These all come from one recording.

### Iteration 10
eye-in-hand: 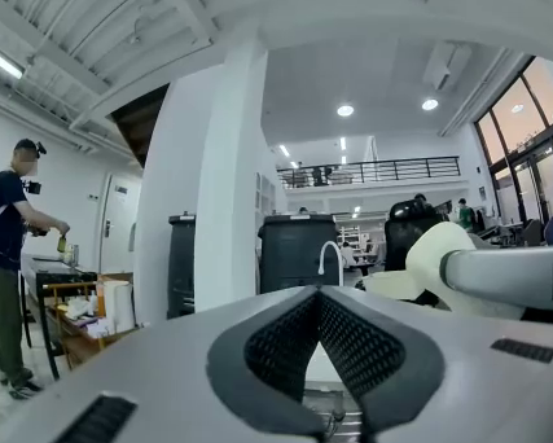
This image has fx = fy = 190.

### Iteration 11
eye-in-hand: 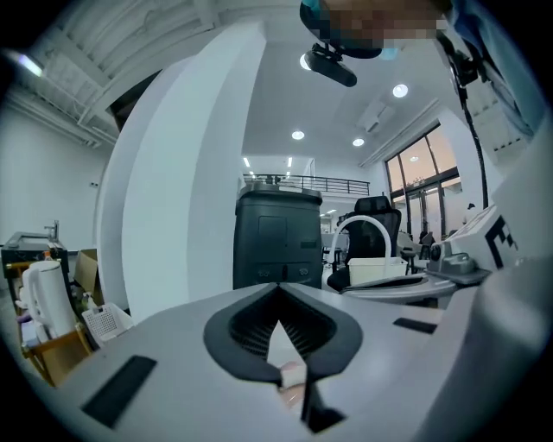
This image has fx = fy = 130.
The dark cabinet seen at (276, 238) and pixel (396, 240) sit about 1.04 metres from each other.
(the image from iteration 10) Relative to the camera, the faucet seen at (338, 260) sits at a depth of 1.25 metres.
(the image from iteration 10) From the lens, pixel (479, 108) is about 3.09 metres away.
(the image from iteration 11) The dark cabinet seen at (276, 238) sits 0.68 metres from the camera.
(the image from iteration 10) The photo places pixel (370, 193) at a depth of 5.88 metres.
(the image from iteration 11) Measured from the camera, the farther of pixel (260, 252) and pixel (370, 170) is pixel (370, 170).
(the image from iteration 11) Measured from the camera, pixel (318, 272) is 0.74 metres away.
